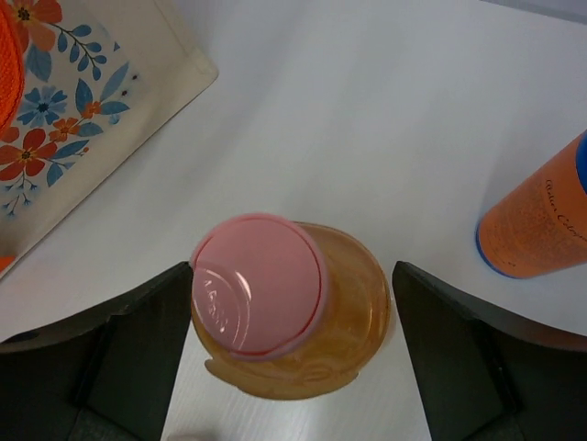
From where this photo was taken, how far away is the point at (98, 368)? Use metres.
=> I'd estimate 0.079 m.
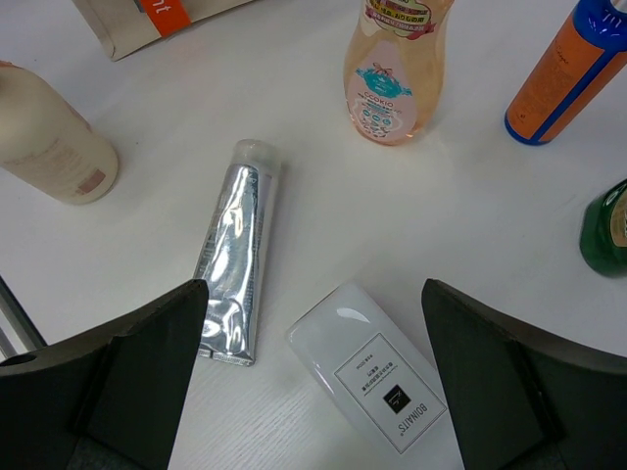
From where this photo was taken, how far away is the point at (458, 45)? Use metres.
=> I'd estimate 0.429 m.
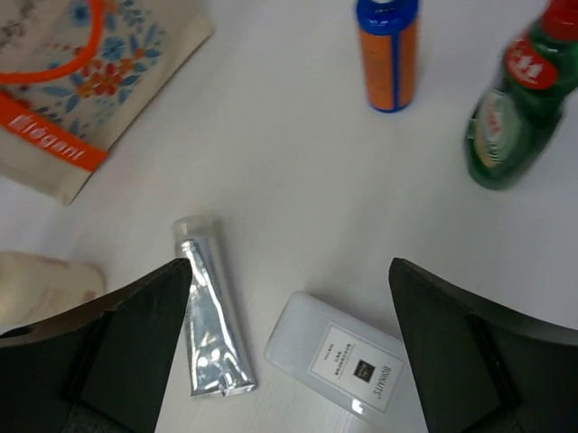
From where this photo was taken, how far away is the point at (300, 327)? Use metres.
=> I'd estimate 0.334 m.
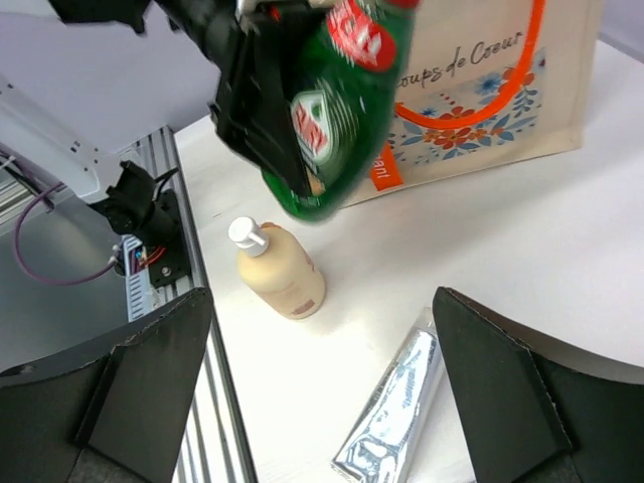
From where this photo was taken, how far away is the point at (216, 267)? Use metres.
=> I'd estimate 0.605 m.
